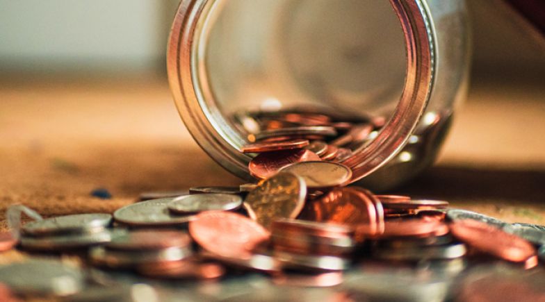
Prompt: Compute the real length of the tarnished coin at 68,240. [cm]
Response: 2.4

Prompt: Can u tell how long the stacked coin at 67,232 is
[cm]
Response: 2.3

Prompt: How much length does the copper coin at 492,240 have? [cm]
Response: 2.0

